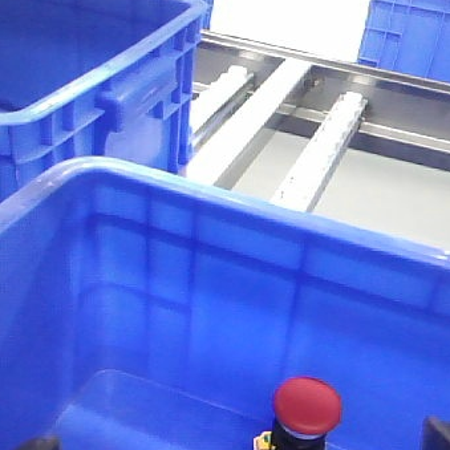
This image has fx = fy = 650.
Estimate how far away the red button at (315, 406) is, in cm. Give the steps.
Real size ≈ 3.6 cm
Opposite edges: (274, 406), (340, 406)
Size in the image = 340 - 274 = 66 px
Depth = focal length * real size / size in the image = 650 * 3.6 / 66 = 35.5 cm
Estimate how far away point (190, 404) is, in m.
0.43
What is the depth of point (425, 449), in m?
0.11
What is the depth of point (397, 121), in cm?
90.1
